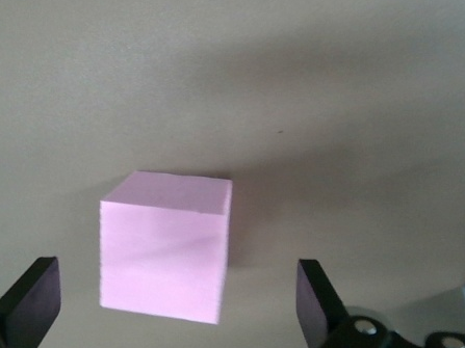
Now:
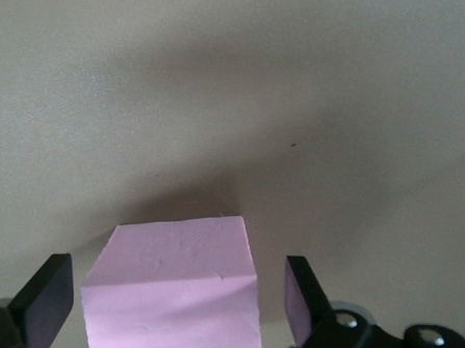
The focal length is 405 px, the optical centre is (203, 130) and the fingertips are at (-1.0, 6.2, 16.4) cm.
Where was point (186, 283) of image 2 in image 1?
[174, 212]
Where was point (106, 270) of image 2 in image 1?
[121, 194]
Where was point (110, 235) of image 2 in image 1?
[128, 176]
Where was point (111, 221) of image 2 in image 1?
[129, 168]
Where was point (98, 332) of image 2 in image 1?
[108, 236]
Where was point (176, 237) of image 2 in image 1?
[176, 185]
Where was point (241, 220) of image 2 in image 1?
[229, 182]
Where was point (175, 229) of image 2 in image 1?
[177, 179]
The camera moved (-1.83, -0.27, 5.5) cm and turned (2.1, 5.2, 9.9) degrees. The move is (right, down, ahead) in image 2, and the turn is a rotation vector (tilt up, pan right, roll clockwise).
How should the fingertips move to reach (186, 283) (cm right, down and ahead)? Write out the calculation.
In image 1: (174, 212)
Lens distortion: small
Without the rotation = (174, 212) rotated by (-2.1, -5.2, -9.9) degrees = (153, 235)
Parallax in y = 235 - 283 = -48 px
Pixels from centre = 235 - 130 = 105 px
Depth = (focal length × move down - pixels from centre × move ahead) / parallax = (405 × (-0.27) - 105 × 5.5) / (-48) = (-109.35 - 577.5) / (-48) = -686.85 / (-48) = 14.3 cm
Right of the camera = (x - centre x) × depth / focal length = (186 - 203) × 14.3 / 405 = -0.6 cm
Down from the camera = (y - centre y) × depth / focal length = (283 - 130) × 14.3 / 405 = 5.4 cm
Offset = (right, down, depth) - fingertips = (-0.6, 5.4, 14.3) - (-1.0, 6.2, 16.4) = (0.4, -0.8, -2.1) cm
Would the fingertips close on that exact spot? yes
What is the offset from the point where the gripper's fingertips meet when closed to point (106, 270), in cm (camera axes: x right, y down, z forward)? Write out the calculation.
In image 1: (121, 194)
Lens distortion: small
Without the rotation = (121, 194) rotated by (-2.1, -5.2, -9.9) degrees = (95, 228)
Parallax in y = 228 - 270 = -42 px
Pixels from centre = 228 - 130 = 98 px
Depth = (focal length × move down - pixels from centre × move ahead) / parallax = (405 × (-0.27) - 98 × 5.5) / (-42) = (-109.35 - 539) / (-42) = -648.35 / (-42) = 15.4 cm
Right of the camera = (x - centre x) × depth / focal length = (106 - 203) × 15.4 / 405 = -3.7 cm
Down from the camera = (y - centre y) × depth / focal length = (270 - 130) × 15.4 / 405 = 5.3 cm
Offset = (right, down, depth) - fingertips = (-3.7, 5.3, 15.4) - (-1.0, 6.2, 16.4) = (-2.7, -0.9, -1.0) cm
Would the fingertips close on that exact spot? maybe
